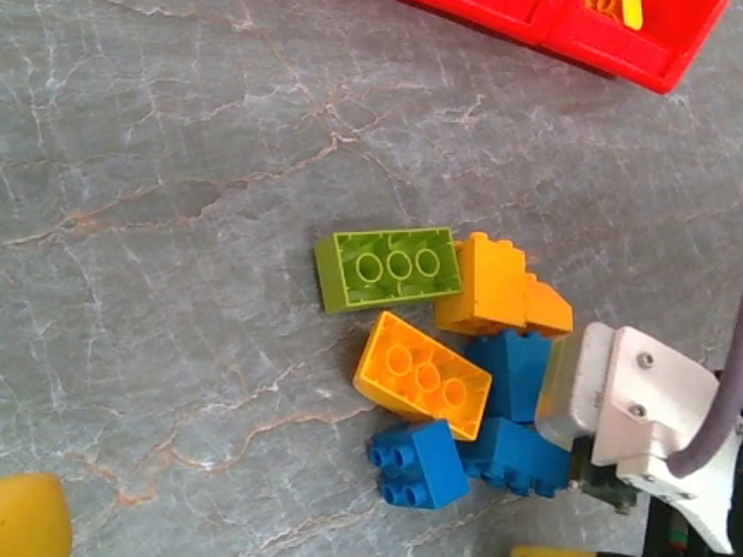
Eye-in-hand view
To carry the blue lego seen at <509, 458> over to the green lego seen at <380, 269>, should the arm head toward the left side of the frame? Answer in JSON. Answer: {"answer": "yes"}
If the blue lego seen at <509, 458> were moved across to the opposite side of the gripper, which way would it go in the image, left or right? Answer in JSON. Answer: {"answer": "left"}
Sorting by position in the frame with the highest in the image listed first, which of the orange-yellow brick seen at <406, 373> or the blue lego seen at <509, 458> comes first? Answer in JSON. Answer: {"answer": "the orange-yellow brick"}
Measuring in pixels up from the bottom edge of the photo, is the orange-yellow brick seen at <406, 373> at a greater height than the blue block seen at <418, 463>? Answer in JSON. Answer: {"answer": "yes"}
